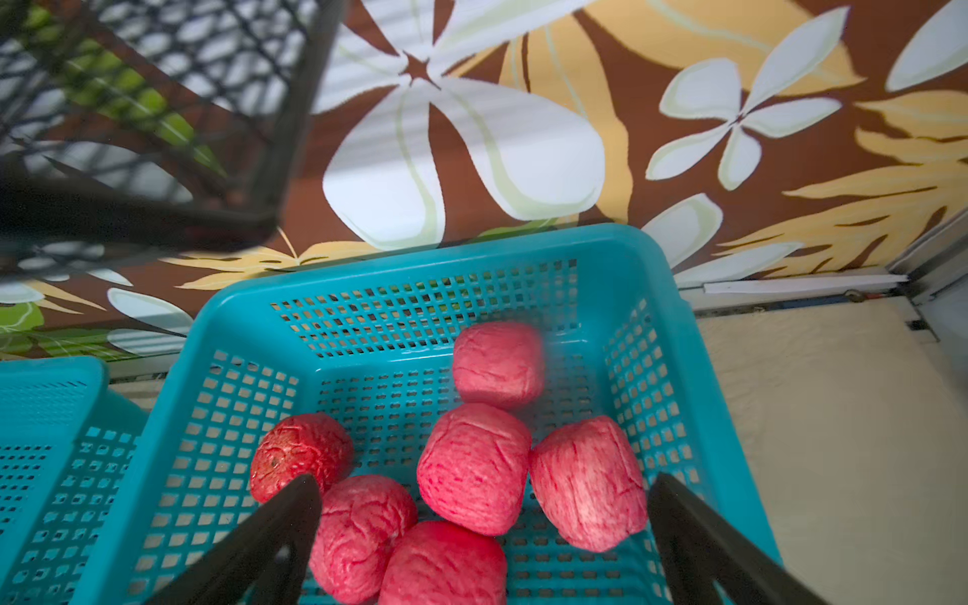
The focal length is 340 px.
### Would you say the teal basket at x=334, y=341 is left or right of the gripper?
left

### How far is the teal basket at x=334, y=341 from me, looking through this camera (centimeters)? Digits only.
31.5

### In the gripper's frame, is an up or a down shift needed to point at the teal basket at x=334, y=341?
down

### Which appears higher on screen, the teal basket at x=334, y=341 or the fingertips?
the teal basket at x=334, y=341

